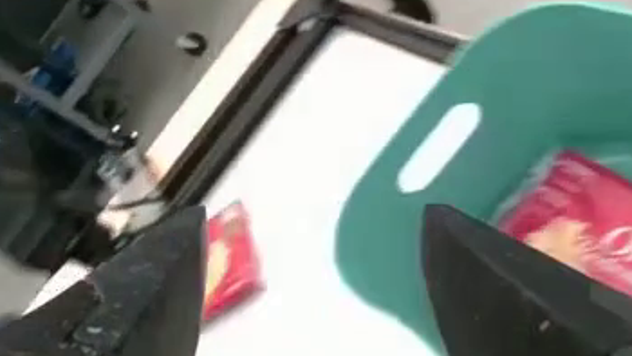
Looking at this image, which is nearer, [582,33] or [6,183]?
[582,33]

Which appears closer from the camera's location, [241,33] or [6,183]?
[6,183]

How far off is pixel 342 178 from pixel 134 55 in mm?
3053

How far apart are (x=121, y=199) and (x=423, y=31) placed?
416 mm

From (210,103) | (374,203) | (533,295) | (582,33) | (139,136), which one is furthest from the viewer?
(139,136)

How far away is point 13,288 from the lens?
2769mm

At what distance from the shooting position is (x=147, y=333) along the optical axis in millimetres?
68

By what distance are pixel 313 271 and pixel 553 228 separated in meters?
0.21

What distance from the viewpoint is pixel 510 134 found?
0.35 meters

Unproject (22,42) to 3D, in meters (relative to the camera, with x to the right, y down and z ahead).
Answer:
(-1.567, -0.719, 2.922)

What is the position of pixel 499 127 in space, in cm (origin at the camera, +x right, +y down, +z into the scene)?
(10.5, -3.0, 34.9)

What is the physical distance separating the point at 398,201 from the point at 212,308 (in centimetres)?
25.3

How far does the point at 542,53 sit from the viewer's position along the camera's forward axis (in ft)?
1.05

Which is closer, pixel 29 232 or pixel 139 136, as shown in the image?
pixel 29 232

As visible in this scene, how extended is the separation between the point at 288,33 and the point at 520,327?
0.61 meters

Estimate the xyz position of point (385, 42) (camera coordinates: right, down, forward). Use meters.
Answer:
(0.066, -0.131, 0.564)

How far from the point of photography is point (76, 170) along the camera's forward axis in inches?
106.01

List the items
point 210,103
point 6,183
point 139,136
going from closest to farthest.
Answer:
point 6,183 → point 210,103 → point 139,136

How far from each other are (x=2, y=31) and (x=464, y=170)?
314.2cm

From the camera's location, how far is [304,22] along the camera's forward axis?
0.64 m

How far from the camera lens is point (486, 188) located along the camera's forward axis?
364mm

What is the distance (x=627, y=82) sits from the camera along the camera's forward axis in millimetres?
309

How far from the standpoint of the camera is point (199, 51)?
107.35 inches
